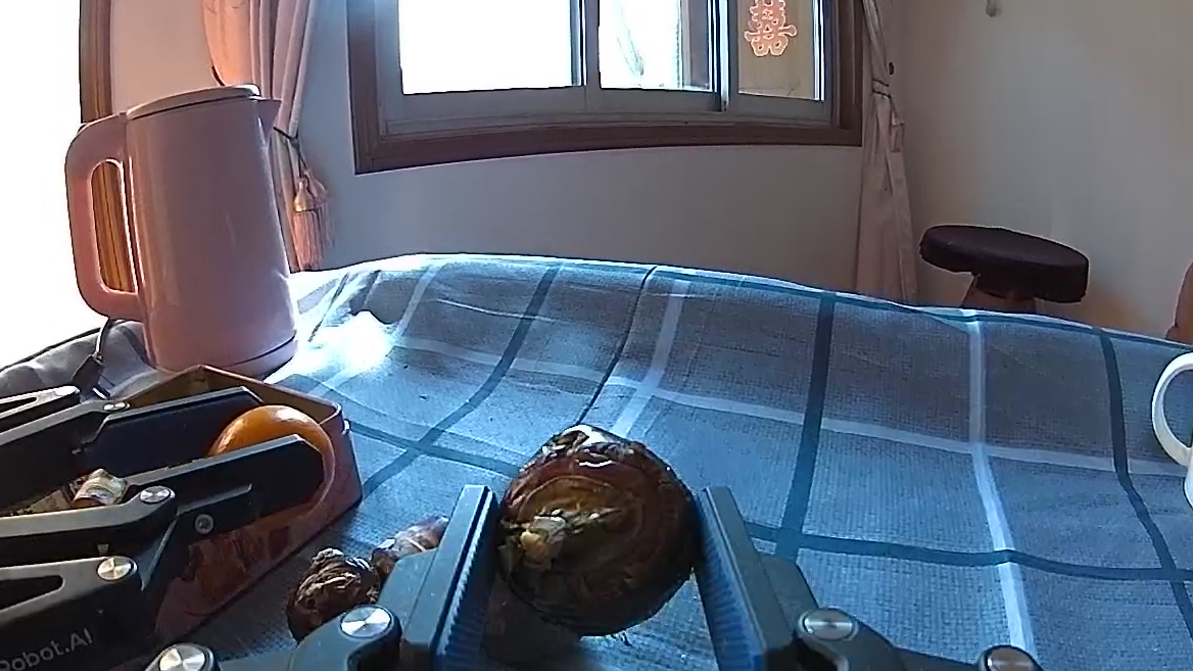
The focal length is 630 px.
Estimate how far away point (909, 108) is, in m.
2.169
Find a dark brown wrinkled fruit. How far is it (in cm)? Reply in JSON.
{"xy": [597, 529], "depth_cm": 10.2}
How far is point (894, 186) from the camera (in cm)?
210.6
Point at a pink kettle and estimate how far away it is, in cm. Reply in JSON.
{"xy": [211, 298], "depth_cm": 41.7}
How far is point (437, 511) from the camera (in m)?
0.287
